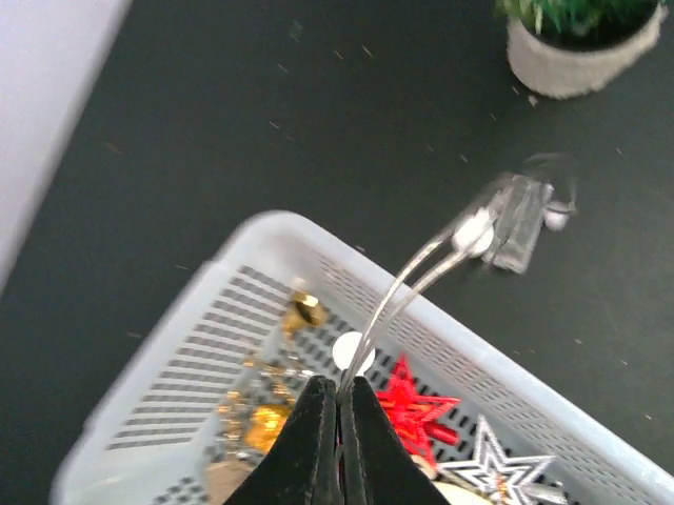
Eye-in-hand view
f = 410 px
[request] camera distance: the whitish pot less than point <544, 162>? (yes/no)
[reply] yes
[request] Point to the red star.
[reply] <416, 405>
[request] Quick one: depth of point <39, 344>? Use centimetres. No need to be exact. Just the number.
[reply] 43
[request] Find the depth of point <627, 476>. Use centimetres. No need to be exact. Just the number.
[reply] 22
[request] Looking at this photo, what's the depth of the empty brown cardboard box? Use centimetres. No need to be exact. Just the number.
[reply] empty brown cardboard box not found
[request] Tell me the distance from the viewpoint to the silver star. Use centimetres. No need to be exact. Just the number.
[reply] 30
